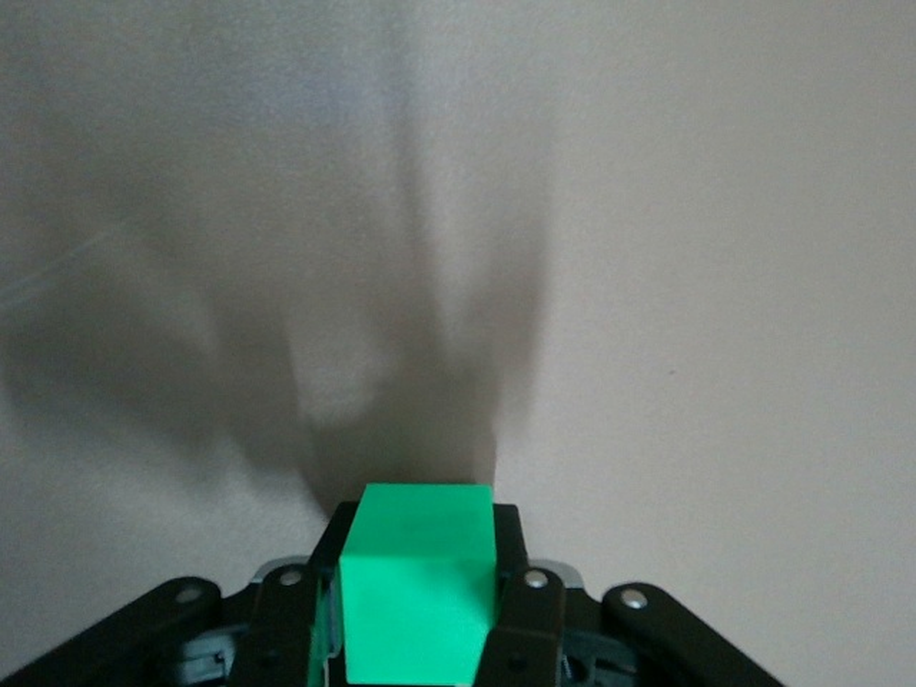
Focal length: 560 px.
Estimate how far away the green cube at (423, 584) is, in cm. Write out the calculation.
True span ≈ 3.4 cm
Edge pixels: (341, 584), (495, 584)
Span in the image = 495 - 341 = 154 px
Distance = focal length · true span / span in the image = 560 · 3.4 / 154 = 12.4 cm
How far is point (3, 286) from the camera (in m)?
0.130
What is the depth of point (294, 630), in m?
0.093
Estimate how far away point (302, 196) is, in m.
0.136
